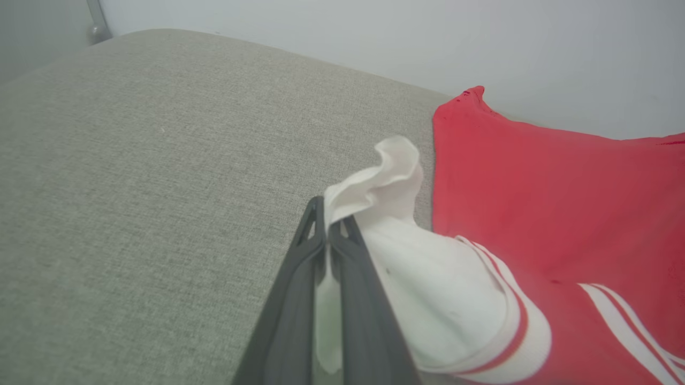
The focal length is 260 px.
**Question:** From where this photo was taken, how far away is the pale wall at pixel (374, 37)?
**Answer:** It's roughly 515 mm from the lens.

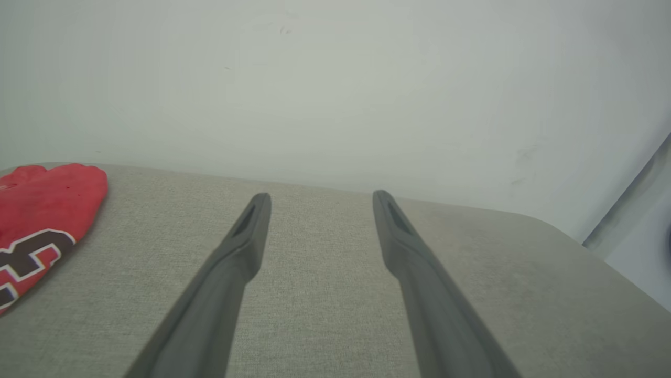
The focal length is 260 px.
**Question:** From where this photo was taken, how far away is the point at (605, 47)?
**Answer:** It's roughly 641 mm from the lens.

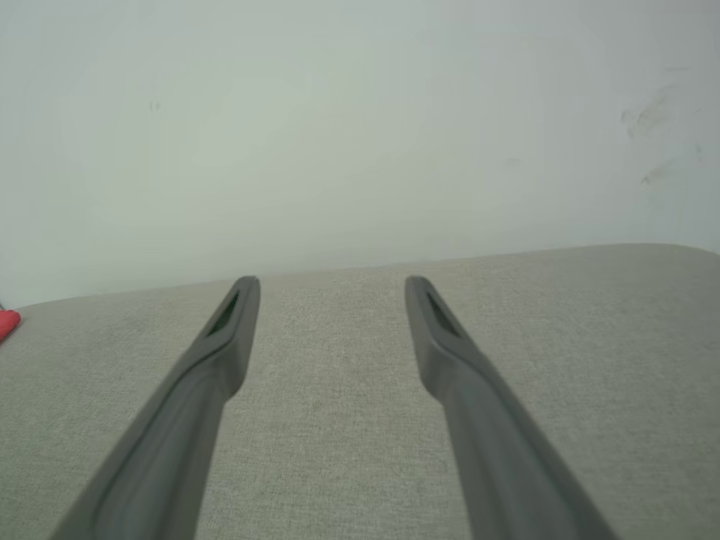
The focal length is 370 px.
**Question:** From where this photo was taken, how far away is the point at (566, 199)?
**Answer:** It's roughly 596 mm from the lens.

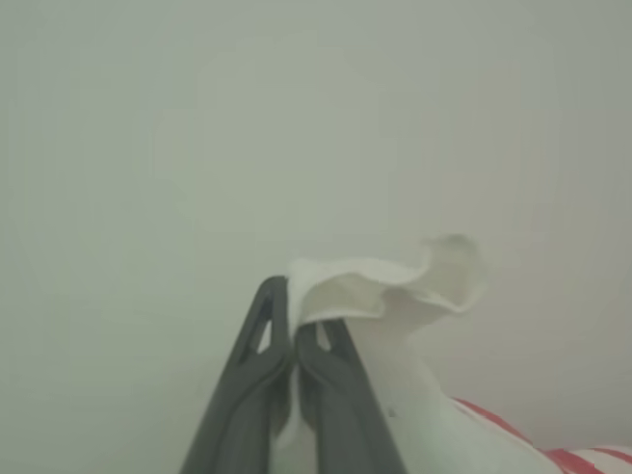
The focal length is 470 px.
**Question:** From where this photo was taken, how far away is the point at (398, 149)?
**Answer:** It's roughly 245 mm from the lens.

